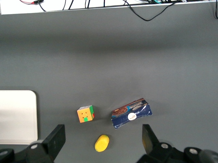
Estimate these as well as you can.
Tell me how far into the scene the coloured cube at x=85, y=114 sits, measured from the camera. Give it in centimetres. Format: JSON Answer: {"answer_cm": 55.6}
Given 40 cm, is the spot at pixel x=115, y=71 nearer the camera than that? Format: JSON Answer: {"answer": false}
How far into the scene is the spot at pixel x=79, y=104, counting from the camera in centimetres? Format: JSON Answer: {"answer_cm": 62.6}
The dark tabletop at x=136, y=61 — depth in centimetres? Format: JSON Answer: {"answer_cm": 61.2}
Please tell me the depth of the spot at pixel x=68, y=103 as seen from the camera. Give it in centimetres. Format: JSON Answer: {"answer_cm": 62.7}
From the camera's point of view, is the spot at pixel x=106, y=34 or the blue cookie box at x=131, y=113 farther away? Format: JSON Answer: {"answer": "spot at pixel x=106, y=34"}
